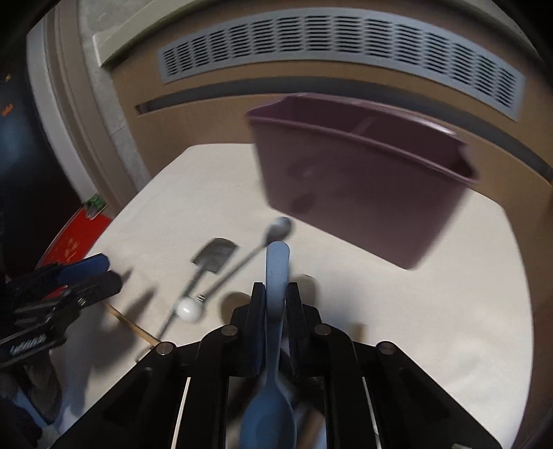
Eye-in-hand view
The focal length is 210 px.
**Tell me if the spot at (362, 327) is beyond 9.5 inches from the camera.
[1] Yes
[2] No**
2

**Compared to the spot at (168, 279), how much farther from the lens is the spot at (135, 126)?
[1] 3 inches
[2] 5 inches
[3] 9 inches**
3

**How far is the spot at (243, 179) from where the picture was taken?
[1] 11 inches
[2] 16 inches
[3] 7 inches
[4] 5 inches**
1

